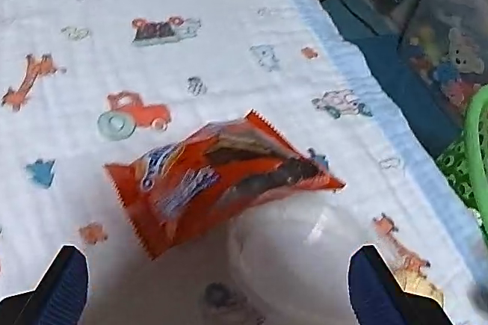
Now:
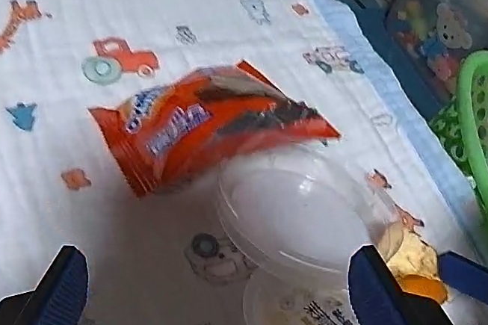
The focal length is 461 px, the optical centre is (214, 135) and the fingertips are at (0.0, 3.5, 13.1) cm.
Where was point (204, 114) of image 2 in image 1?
[213, 176]
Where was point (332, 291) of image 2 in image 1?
out of view
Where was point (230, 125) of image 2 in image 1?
[239, 184]
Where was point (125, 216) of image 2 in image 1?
[140, 268]
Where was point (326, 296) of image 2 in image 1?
out of view
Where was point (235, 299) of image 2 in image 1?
out of view
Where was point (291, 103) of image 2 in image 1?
[299, 157]
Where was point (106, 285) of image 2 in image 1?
out of view
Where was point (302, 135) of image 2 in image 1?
[309, 189]
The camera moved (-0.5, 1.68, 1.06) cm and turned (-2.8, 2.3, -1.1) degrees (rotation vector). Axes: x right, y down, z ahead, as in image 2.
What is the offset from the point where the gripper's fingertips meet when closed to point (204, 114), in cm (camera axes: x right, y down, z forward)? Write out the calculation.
In image 1: (213, 176)
Lens distortion: small
With the camera's turn undone = (213, 176) rotated by (2.8, -2.3, 1.1) degrees = (194, 153)
Shift in y = 153 - 114 = 39 px
Pixels from centre = 153 - 135 = 18 px
Depth = (focal length × move down - pixels from centre × move ahead) / shift = (461 × 1.68 - 18 × 1.06) / 39 = (774.48 - 19.08) / 39 = 755.4 / 39 = 19.4 cm
Right of the camera = (x - centre x) × depth / focal length = (204 - 214) × 19.4 / 461 = -0.4 cm
Down from the camera = (y - centre y) × depth / focal length = (114 - 135) × 19.4 / 461 = -0.9 cm
From the fingertips = (right, down, depth) - fingertips = (-0.4, -0.9, 19.4) - (0.0, 3.5, 13.1) = (-0.4, -4.4, 6.3) cm
Is that point where the fingertips would close? no
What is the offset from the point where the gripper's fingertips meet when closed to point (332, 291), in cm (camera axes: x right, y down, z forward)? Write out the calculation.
In image 1: out of view, so can't triangulate
Depth ≈ 19.1 cm
Right of the camera ≈ 5.2 cm
Down from the camera ≈ 6.9 cm
From the fingertips = (right, down, depth) - fingertips = (5.2, 6.9, 19.1) - (0.0, 3.5, 13.1) = (5.2, 3.4, 6.0) cm
Is that point where the fingertips would close? no
